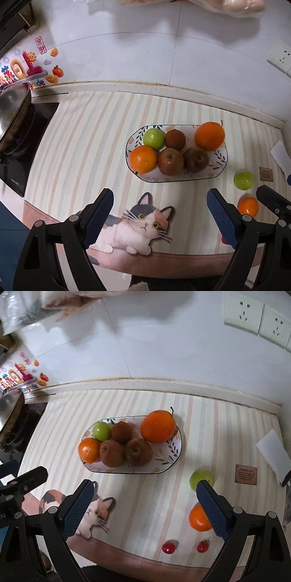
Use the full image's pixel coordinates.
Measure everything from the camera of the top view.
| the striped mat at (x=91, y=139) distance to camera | 39.9 cm. |
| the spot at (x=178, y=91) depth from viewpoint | 42.8 cm. |
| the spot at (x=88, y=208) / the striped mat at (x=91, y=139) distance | 34.6 cm. |
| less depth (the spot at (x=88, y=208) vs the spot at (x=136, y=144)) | The spot at (x=88, y=208). |
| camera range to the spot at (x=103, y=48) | 32.5 cm. |
